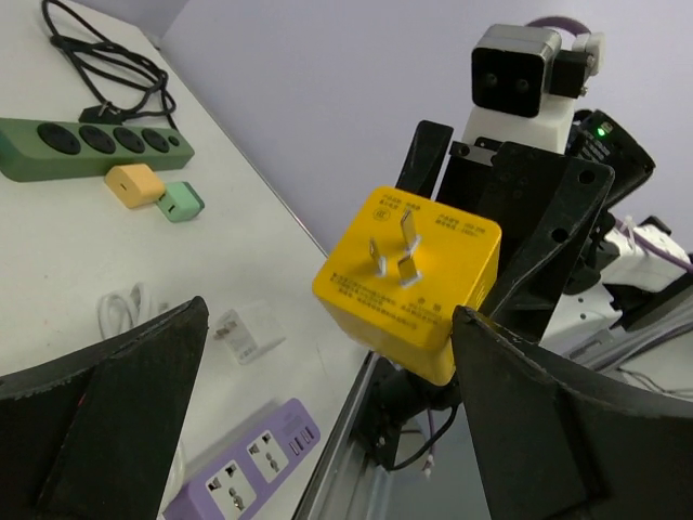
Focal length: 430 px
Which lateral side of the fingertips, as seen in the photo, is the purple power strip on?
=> Left
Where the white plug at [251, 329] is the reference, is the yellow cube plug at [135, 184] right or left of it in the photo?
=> Left
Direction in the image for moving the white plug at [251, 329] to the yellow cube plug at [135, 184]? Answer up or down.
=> Up
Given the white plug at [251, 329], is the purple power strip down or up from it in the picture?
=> Down
